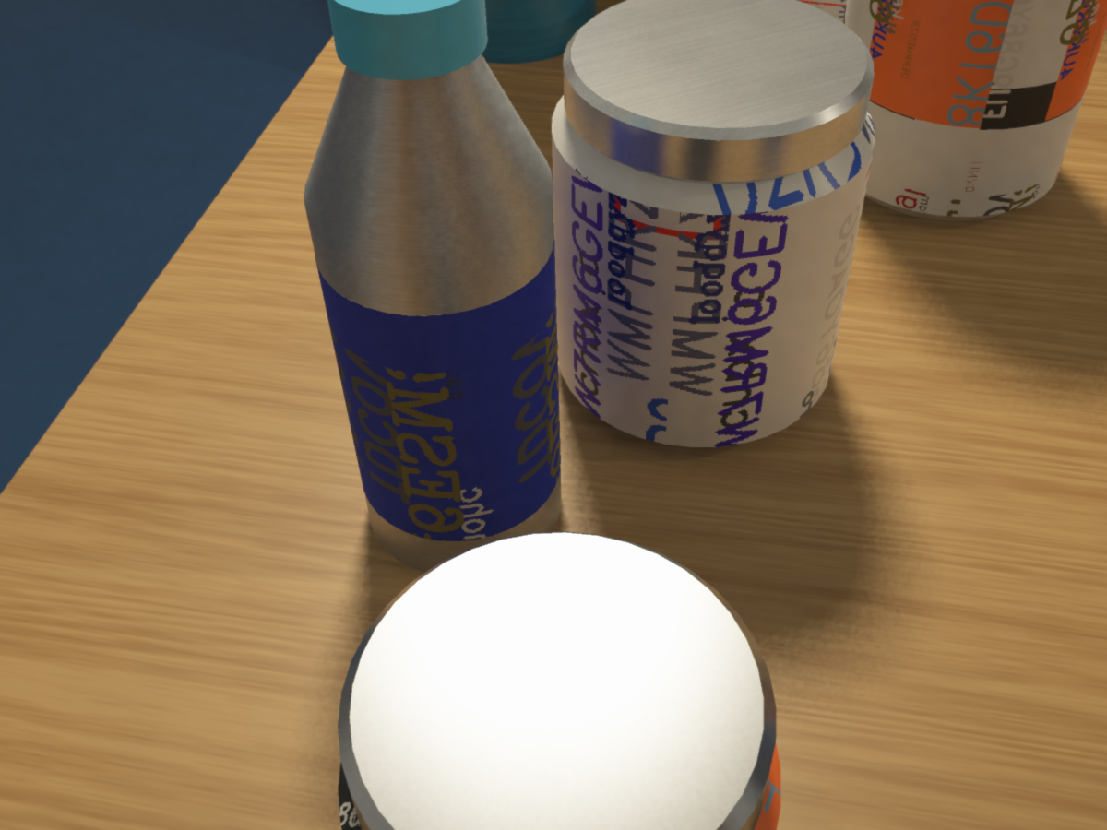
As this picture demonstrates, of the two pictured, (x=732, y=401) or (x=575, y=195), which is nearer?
(x=575, y=195)

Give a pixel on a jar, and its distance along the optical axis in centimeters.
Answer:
(707,212), 27.3 centimeters

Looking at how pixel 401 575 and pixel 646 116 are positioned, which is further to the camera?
pixel 401 575

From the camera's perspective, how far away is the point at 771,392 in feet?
1.044

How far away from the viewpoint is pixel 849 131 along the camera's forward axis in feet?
0.908

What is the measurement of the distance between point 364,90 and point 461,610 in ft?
0.351

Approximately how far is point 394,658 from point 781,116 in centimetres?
16.1

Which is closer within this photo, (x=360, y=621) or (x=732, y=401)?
(x=360, y=621)

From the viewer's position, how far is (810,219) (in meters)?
0.281

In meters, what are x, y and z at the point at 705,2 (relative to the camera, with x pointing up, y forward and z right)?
(0.111, 0.309, 0.041)

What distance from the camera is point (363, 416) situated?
0.274 m

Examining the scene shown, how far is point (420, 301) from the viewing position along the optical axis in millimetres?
239

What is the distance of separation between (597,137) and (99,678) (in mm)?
181

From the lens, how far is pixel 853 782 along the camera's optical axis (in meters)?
0.261

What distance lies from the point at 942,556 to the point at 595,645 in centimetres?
16.6

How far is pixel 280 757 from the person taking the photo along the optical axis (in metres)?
0.269

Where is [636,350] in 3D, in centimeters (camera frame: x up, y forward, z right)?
(1.7, 31.0, 2.2)

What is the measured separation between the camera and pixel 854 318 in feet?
1.236
